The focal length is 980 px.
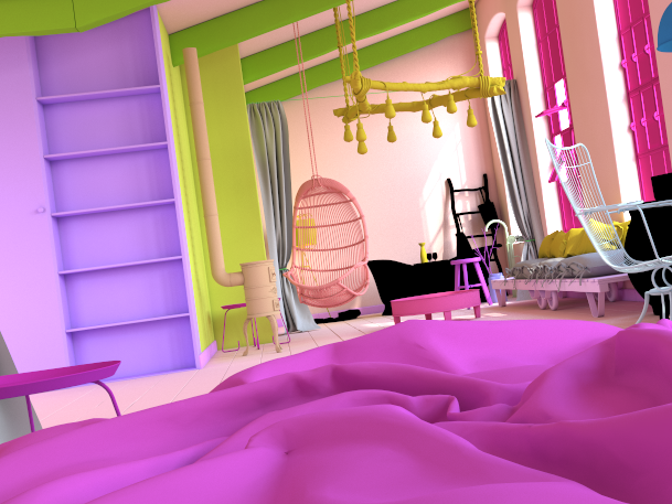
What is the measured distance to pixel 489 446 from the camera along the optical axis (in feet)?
4.04

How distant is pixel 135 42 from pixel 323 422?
7527 mm

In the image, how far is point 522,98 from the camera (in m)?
11.9

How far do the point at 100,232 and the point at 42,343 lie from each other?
101 cm

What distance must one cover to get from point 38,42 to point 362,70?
6.11 metres

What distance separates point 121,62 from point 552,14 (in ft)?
16.8

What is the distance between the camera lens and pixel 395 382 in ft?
5.30

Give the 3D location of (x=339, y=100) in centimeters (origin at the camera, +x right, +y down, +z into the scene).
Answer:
(5, -212, 1371)

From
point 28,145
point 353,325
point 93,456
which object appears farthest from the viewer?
point 353,325

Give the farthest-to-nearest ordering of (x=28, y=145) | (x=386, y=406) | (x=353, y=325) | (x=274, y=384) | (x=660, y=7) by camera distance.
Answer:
(x=353, y=325) → (x=28, y=145) → (x=660, y=7) → (x=274, y=384) → (x=386, y=406)

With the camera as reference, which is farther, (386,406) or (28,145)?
(28,145)

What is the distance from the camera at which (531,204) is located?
1180 cm

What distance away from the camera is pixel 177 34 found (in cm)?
937

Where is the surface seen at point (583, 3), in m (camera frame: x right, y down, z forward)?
(2.39, -2.41, 9.29)

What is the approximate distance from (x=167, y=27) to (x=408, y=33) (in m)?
5.28

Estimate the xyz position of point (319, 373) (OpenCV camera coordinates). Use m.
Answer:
(-0.03, 0.20, 1.66)

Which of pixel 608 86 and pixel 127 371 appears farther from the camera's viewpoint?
pixel 608 86

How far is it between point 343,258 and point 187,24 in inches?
202

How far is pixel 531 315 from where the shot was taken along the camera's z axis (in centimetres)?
883

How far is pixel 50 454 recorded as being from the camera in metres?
1.49

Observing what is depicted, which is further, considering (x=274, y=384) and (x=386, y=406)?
(x=274, y=384)

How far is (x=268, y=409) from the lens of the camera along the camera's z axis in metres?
1.68

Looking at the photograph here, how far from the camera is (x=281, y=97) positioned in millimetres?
13479
